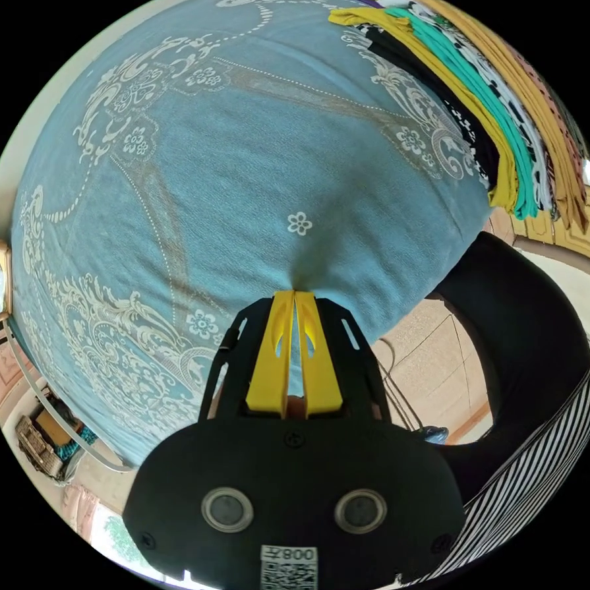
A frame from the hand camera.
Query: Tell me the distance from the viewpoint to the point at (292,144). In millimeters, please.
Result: The depth is 128 millimeters.
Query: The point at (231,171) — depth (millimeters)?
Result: Close to 135 millimeters.
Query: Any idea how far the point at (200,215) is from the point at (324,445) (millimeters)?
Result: My estimate is 183 millimeters.
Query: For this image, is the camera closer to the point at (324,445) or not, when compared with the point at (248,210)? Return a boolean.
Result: true
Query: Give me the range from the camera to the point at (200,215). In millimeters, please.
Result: That's 147 millimeters.
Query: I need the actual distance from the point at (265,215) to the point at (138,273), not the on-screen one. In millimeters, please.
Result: Straight line: 157 millimeters.
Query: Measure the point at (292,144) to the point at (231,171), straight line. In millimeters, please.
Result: Straight line: 57 millimeters.
